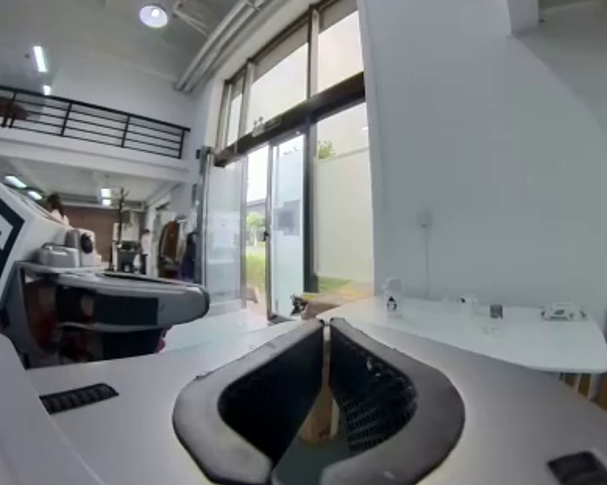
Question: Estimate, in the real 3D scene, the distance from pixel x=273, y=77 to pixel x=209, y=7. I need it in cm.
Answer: approx 220 cm

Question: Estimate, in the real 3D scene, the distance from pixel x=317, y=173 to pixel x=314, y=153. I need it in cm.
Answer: approx 24 cm

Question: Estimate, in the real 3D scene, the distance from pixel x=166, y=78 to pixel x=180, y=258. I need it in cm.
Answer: approx 425 cm

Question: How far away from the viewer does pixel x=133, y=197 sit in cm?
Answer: Roughly 486 cm from the viewpoint.

